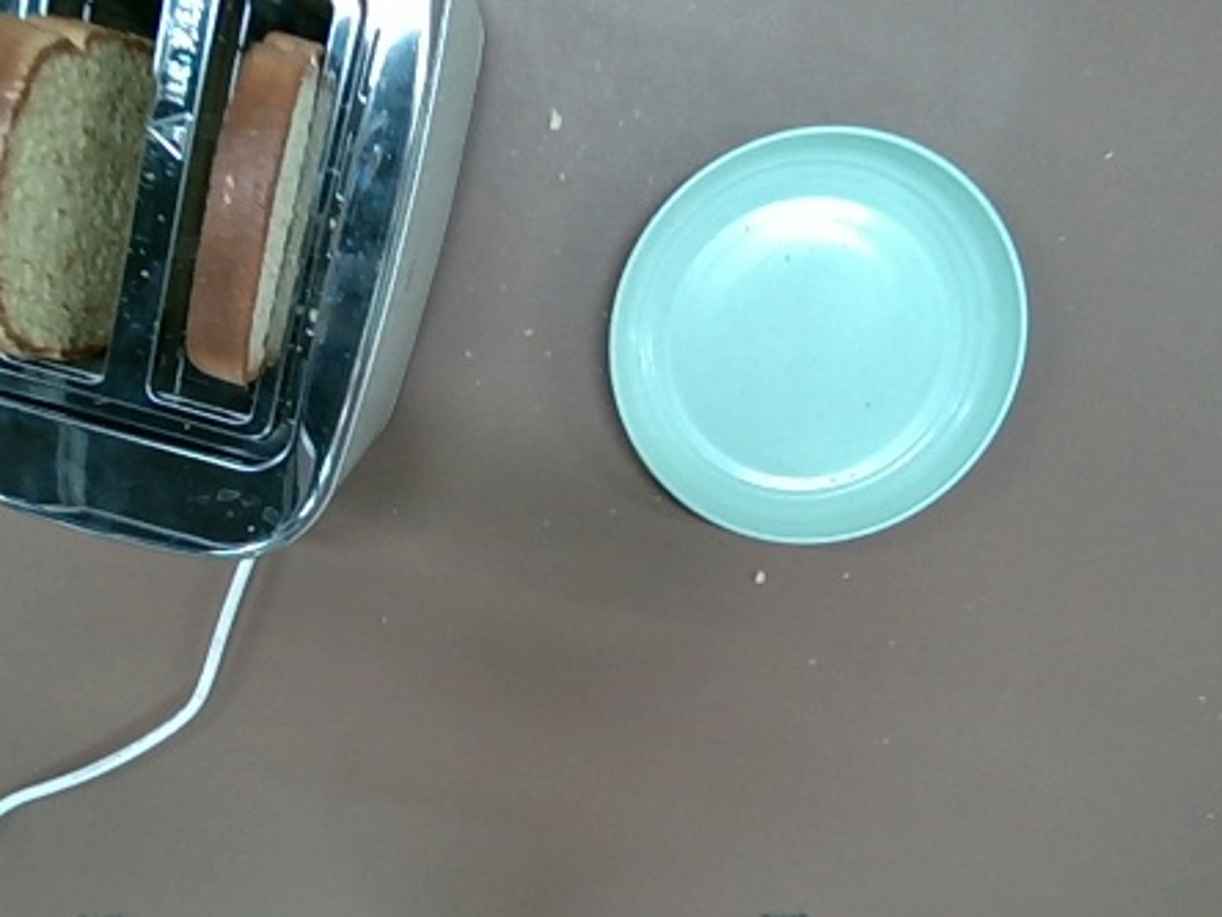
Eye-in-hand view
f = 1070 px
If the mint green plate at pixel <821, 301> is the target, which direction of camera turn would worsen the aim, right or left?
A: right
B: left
B

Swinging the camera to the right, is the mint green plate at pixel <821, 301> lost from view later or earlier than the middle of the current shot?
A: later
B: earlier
A

